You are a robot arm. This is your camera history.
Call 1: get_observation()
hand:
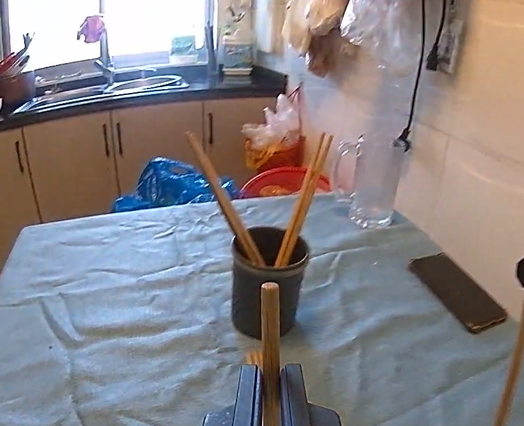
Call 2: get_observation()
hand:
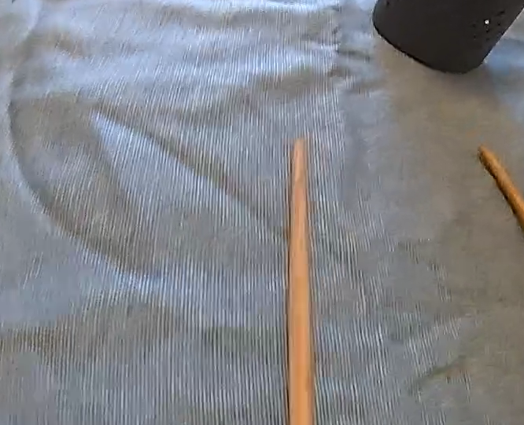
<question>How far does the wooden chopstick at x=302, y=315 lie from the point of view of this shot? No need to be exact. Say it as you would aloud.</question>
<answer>sixteen centimetres</answer>
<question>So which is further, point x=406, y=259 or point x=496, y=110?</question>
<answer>point x=496, y=110</answer>
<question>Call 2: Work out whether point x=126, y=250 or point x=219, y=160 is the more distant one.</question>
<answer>point x=219, y=160</answer>
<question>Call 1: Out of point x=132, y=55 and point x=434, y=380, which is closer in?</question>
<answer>point x=434, y=380</answer>
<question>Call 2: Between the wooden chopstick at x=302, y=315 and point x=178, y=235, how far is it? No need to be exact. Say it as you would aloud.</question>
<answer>five centimetres</answer>
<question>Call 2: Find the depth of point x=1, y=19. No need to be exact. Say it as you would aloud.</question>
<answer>twenty-four centimetres</answer>
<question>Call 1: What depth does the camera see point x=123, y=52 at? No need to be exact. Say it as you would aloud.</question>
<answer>one hundred eighty-eight centimetres</answer>
